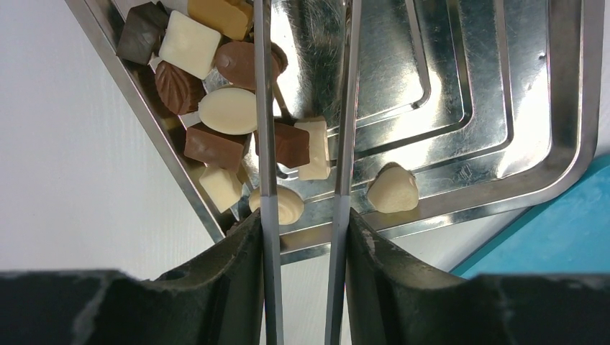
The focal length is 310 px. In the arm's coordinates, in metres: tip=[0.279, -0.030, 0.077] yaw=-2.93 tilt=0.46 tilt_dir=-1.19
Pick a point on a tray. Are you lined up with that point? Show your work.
Tray: pixel (481, 67)
Where the gripper would land: (313, 169)
Error right in the image: about 0.095 m
Error up in the image: about 0.060 m
Image right, in the arm's axes = (cos(yaw), sin(yaw)) = (cos(-2.93), sin(-2.93)) = (-0.978, -0.210)
Image up, in the arm's axes = (-sin(yaw), cos(yaw)) = (0.210, -0.978)
Move = error right * image right + error up * image up = 0.095 * (-0.978, -0.210) + 0.060 * (0.210, -0.978) = (-0.080, -0.079) m
New position = tip + move = (0.279, -0.030) + (-0.080, -0.079) = (0.199, -0.109) m
Length of the move = sqrt((-0.080)^2 + (-0.079)^2) = 0.112 m
Lined up (within 0.02 m)? 0.112 >= 0.02, so no
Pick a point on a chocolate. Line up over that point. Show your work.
Chocolate: pixel (147, 19)
Where the gripper would land: (313, 169)
Error right in the image: about -0.083 m
Error up in the image: about 0.085 m
Image right, in the arm's axes = (cos(yaw), sin(yaw)) = (cos(-2.93), sin(-2.93)) = (-0.978, -0.210)
Image up, in the arm's axes = (-sin(yaw), cos(yaw)) = (0.210, -0.978)
Move = error right * image right + error up * image up = -0.083 * (-0.978, -0.210) + 0.085 * (0.210, -0.978) = (0.099, -0.066) m
New position = tip + move = (0.279, -0.030) + (0.099, -0.066) = (0.378, -0.096) m
Length of the move = sqrt(0.099^2 + (-0.066)^2) = 0.119 m
Lined up to begin with (within 0.02 m)? 0.119 >= 0.02, so no
